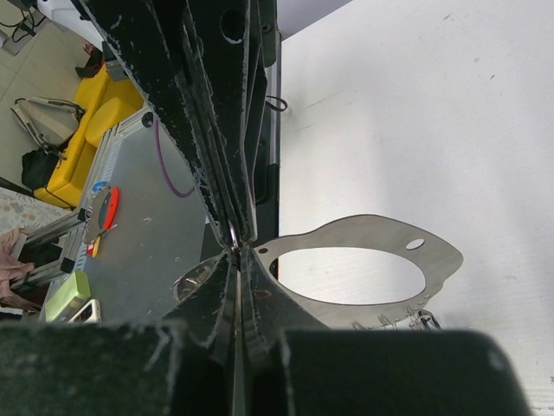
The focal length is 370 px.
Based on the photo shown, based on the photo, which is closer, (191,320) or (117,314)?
(191,320)

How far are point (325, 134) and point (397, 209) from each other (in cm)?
16.5

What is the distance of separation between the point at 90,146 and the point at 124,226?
187.4cm

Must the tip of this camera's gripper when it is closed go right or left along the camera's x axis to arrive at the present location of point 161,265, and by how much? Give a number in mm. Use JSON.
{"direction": "left", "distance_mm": 172}

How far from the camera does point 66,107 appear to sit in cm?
240.7

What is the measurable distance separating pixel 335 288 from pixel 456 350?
0.384 metres

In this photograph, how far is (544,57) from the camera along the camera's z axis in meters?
0.407

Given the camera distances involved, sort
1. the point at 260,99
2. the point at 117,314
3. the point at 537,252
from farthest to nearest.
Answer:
the point at 117,314, the point at 537,252, the point at 260,99

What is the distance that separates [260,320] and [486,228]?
0.338 meters

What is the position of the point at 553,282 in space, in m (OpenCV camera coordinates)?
(0.215, 0.059, 0.311)

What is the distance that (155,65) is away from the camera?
0.365 ft

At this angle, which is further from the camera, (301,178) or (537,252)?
(301,178)

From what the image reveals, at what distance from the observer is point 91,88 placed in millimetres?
2603

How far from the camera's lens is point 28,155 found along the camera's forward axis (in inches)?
90.95

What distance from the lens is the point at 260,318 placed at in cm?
7.9

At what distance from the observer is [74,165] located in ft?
7.183

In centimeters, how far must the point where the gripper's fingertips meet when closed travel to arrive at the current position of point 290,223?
33.8

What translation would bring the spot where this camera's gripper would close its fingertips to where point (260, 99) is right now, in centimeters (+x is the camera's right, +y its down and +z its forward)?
(0.7, -6.9, 2.4)

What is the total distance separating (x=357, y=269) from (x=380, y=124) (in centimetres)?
19.2

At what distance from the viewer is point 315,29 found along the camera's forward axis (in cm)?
66.7

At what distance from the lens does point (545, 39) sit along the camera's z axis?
41.6 centimetres

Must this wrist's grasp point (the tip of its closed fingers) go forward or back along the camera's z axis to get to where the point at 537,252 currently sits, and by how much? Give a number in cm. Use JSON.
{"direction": "forward", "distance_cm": 17.8}

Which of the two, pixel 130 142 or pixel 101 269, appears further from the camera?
pixel 130 142

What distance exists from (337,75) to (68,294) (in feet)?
1.960

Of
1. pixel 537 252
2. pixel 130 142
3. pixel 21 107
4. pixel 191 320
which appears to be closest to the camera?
pixel 191 320

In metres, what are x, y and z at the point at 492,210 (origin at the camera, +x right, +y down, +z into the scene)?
(0.196, 0.002, 0.361)

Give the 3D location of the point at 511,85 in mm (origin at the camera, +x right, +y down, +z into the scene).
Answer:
(242, -128, 411)
